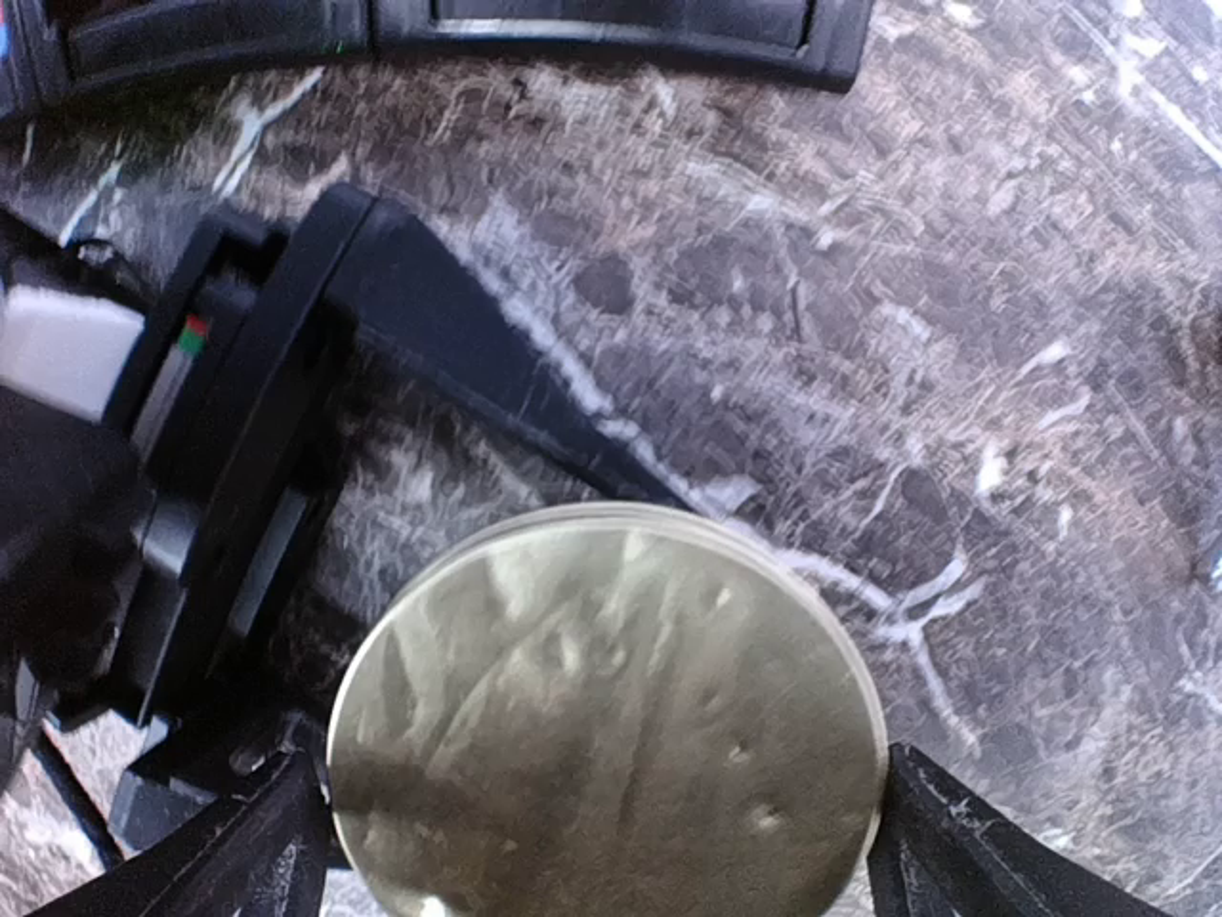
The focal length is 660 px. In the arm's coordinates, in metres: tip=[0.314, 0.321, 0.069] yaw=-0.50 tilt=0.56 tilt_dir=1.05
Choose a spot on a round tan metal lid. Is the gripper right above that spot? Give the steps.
Round tan metal lid: at (608, 715)
Going straight down, the gripper lands at: (595, 791)
Error right in the picture ≈ 0.003 m
Error up in the picture ≈ 0.016 m
Picture right, in the arm's axes = (cos(yaw), sin(yaw)) = (cos(-0.50), sin(-0.50)) = (0.878, -0.479)
Picture up, in the arm's axes = (-sin(yaw), cos(yaw)) = (0.479, 0.878)
Move = error right × picture right + error up × picture up = 0.003 × (0.878, -0.479) + 0.016 × (0.479, 0.878) = (0.010, 0.013) m
Goal = tip + move = (0.314, 0.321) + (0.010, 0.013) = (0.324, 0.334) m
Length of the move = √(0.010² + 0.013²) = 0.016 m
Lined up (within 0.02 m)? 0.016 < 0.02, so yes
